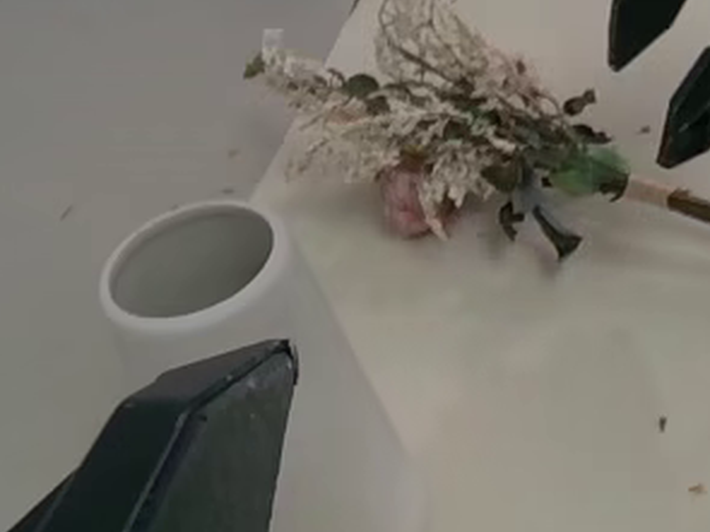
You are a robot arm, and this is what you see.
- Depth reading at the spot at pixel (290, 369)?
- 10 centimeters
- Which is the closer of the two, the spot at pixel (624, 458) or the spot at pixel (708, 225)?
- the spot at pixel (624, 458)
- Tell me the distance between the spot at pixel (646, 213) and the spot at pixel (290, 369).
- 38 centimeters
- For this image, determine the depth of the spot at pixel (646, 213).
- 45 centimeters
